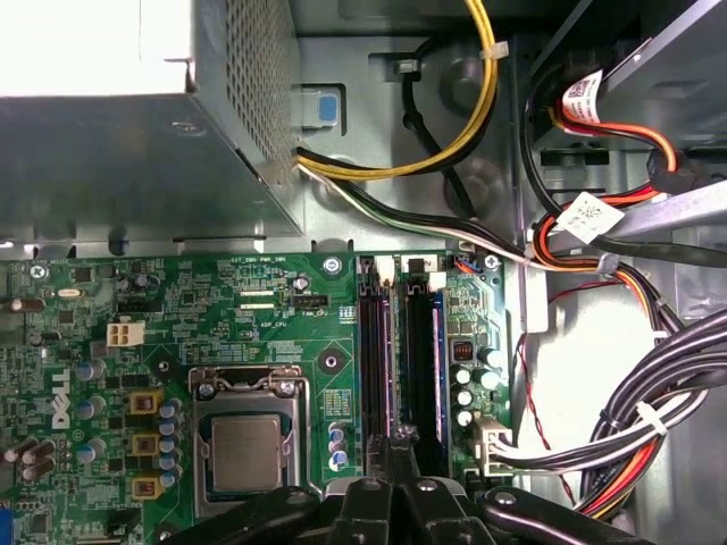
Q1. the processor socket at (244, 436), width
A1. 0.030m

